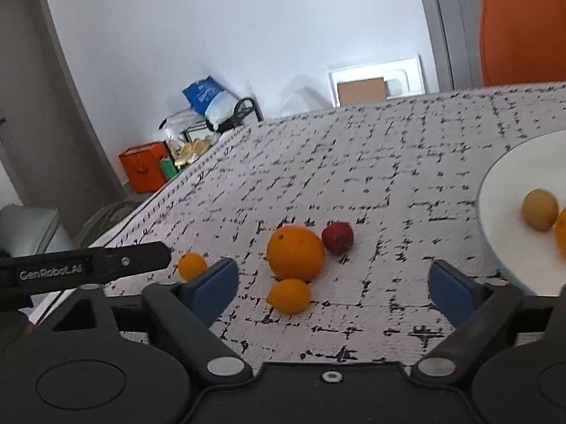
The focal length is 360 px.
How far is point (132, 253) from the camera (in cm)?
18.7
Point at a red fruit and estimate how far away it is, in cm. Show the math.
Pixel: (338, 237)
Edge pixels: (337, 221), (337, 256)
Apparent span = 256 - 221 = 35 px
Real span ~ 2.6 cm
Depth = focal length * real span / apparent span = 360 * 2.6 / 35 = 26.7 cm
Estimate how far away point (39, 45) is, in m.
1.799
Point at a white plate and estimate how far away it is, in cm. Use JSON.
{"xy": [514, 158], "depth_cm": 24.2}
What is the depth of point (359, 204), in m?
0.304
